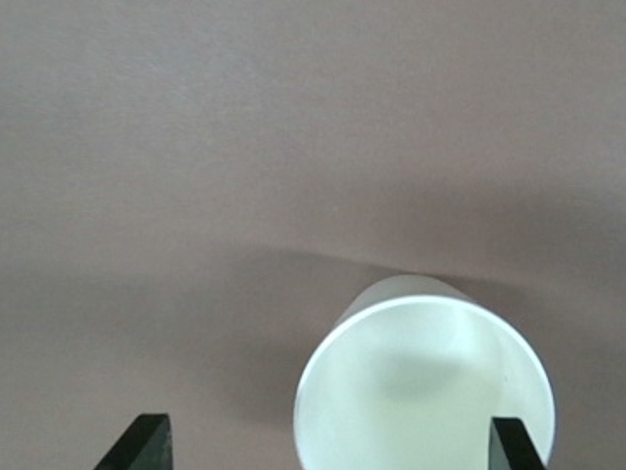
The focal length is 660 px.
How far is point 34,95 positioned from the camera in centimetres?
27.2

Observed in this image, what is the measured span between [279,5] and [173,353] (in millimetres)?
149

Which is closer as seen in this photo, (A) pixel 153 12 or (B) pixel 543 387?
(B) pixel 543 387

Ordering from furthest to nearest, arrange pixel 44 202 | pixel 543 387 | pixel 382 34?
1. pixel 44 202
2. pixel 382 34
3. pixel 543 387

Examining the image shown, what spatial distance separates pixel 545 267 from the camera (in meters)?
0.263

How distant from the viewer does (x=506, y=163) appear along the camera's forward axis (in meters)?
0.259

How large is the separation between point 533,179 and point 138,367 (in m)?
0.181

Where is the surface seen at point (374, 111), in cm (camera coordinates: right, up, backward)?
(2.5, 4.9, -26.0)

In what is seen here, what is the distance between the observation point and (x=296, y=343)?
0.277 metres

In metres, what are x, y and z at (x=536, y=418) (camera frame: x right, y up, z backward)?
(0.071, -0.058, -0.203)

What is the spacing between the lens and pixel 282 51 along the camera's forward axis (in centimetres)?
26.0

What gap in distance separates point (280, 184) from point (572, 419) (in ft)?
0.516

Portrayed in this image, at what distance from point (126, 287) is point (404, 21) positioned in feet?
0.514

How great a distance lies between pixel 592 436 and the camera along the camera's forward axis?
10.69 inches

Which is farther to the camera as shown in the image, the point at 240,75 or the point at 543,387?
the point at 240,75

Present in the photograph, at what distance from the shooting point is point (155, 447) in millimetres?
150

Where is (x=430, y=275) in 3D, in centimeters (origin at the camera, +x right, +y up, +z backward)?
(4.8, -1.7, -26.8)

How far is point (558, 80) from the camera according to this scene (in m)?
0.252

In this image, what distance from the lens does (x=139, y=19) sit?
0.264m

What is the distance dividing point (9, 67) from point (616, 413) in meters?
0.287

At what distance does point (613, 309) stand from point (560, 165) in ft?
0.211

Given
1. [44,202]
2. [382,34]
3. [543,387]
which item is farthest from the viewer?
[44,202]

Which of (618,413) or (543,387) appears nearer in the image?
(543,387)
